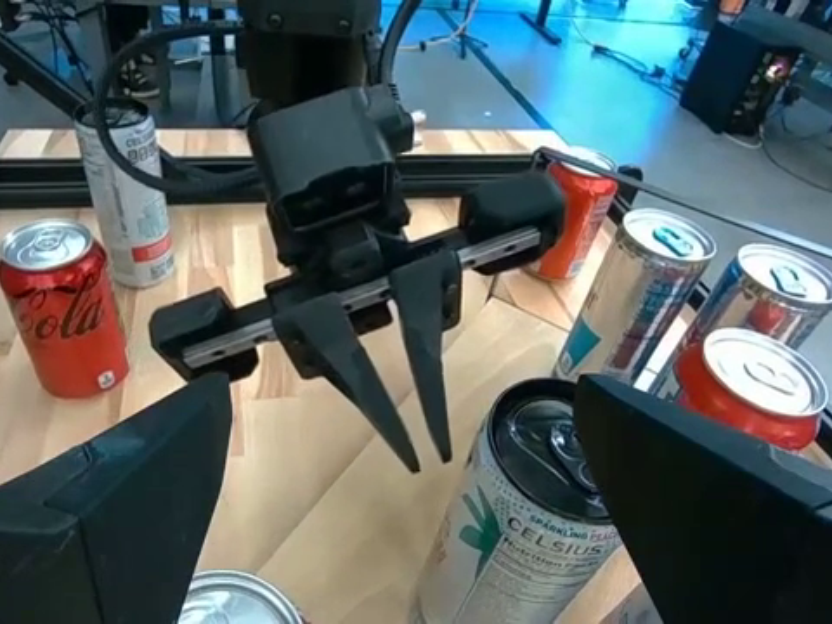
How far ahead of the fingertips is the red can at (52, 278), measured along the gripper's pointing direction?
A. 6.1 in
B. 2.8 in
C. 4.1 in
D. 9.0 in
D
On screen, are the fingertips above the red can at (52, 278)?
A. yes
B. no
B
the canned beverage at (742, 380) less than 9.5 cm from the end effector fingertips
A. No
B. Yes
A
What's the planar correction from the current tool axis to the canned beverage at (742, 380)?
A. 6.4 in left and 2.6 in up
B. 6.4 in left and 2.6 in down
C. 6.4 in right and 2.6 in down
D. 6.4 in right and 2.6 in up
C
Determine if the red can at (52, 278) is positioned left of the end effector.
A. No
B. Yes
B
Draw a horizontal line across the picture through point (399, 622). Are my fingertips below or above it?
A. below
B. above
B
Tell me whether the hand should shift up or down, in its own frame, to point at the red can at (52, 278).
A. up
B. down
B
